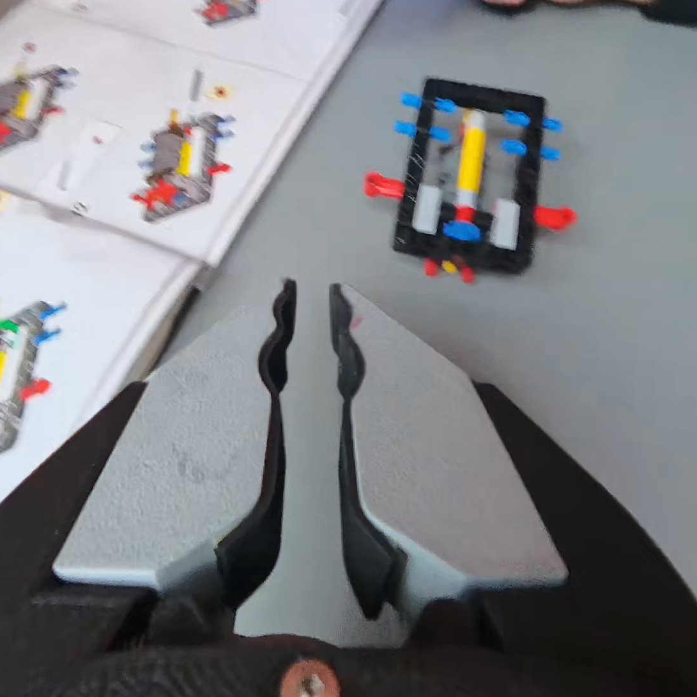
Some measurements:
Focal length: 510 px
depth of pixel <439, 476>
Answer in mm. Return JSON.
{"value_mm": 79}

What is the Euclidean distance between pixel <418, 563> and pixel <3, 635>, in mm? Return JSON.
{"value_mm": 49}

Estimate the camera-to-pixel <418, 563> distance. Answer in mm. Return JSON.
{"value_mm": 67}

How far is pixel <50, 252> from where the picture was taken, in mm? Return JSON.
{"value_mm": 198}

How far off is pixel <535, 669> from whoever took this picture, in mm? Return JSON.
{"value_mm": 55}

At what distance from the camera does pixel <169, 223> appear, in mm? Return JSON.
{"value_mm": 226}

